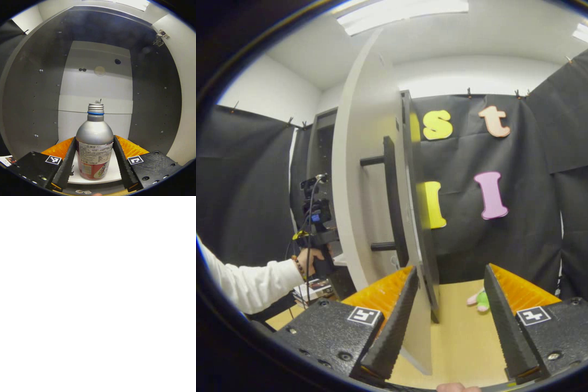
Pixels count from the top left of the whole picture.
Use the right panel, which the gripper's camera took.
The Euclidean distance from the surface at column 511, row 132 to the cabinet door located at column 366, row 190 measures 1.000 meters.
The distance from the camera to the cabinet door located at column 366, row 190 is 0.183 meters.
Along the camera's viewing axis, the surface at column 355, row 80 is 0.151 meters out.
Subtracting the depth of the surface at column 350, row 232 from that of the surface at column 560, row 289 gives 0.447 meters.
Relative to the camera, the surface at column 451, row 268 sits at a depth of 0.884 meters.
The camera depth at the surface at column 511, row 132 is 0.772 meters.
The straight-line distance between the surface at column 560, row 289 and the surface at column 427, row 268 is 1.096 meters.
